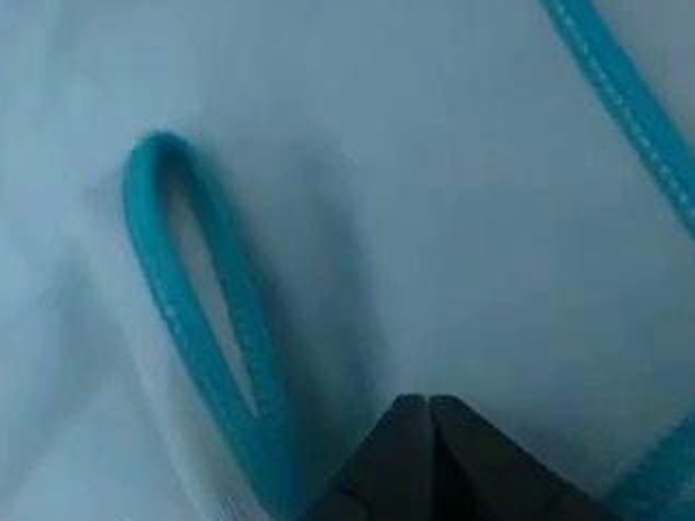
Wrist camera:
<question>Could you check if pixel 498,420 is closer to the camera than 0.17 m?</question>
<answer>yes</answer>
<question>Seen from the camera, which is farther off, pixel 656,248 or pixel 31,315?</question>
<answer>pixel 31,315</answer>
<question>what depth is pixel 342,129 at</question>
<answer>0.129 m</answer>
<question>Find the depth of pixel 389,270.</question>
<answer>0.127 m</answer>
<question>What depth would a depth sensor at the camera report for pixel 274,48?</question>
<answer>0.134 m</answer>
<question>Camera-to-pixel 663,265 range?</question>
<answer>0.110 m</answer>
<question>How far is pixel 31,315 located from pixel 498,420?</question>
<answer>0.104 m</answer>
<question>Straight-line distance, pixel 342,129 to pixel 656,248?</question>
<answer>0.058 m</answer>
